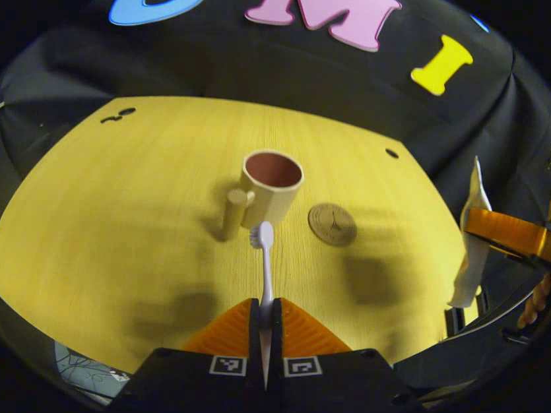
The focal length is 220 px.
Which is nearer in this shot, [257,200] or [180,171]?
[257,200]

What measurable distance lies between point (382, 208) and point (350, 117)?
0.40 meters

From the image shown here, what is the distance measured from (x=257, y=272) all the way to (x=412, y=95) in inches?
27.98

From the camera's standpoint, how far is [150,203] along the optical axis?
0.29 meters

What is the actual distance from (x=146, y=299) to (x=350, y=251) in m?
0.31

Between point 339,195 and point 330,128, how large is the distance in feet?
1.08

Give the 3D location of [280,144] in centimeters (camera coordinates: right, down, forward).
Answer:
(1.3, -16.8, 48.2)

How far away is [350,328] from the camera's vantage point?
23.0 cm

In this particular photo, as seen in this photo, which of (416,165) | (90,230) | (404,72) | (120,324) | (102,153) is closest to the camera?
(120,324)

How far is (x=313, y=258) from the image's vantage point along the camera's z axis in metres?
0.30

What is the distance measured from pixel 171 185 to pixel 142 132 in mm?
226

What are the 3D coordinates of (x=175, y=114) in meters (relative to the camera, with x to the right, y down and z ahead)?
(-0.270, -0.287, 0.479)

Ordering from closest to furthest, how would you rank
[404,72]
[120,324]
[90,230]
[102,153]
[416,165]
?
[120,324]
[90,230]
[102,153]
[404,72]
[416,165]

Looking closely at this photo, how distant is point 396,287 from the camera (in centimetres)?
29.3

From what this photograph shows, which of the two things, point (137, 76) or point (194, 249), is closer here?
point (194, 249)

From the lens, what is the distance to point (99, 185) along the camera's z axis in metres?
0.28

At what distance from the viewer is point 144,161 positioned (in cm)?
34.0

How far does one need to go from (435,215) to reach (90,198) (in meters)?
0.78

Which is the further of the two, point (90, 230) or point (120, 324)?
point (90, 230)

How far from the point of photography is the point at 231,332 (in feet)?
0.29

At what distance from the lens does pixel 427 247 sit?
1.219ft

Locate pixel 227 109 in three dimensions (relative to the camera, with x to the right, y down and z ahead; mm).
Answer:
(-139, -323, 551)

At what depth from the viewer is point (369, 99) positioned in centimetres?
52.8
